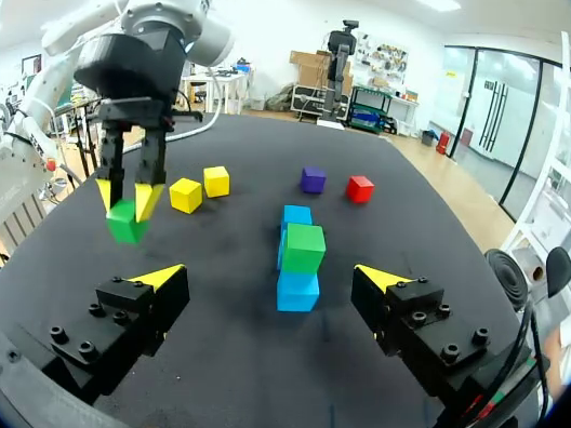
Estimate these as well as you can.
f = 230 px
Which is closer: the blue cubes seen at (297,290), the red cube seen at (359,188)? The blue cubes
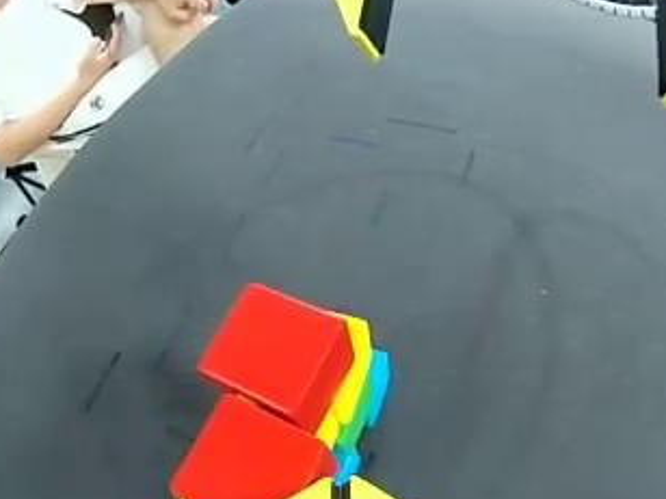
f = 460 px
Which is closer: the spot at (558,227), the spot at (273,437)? The spot at (273,437)
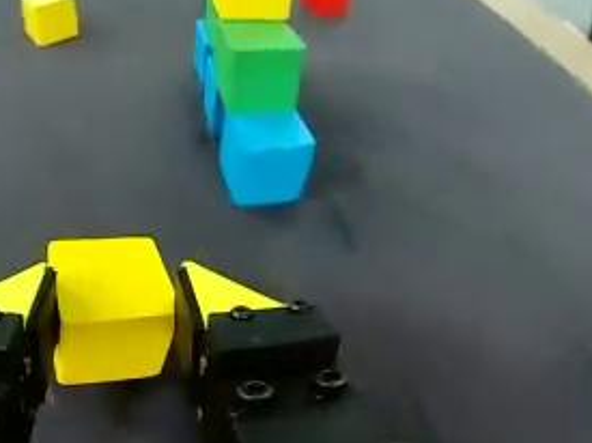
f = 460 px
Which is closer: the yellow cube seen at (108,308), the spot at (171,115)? The yellow cube seen at (108,308)
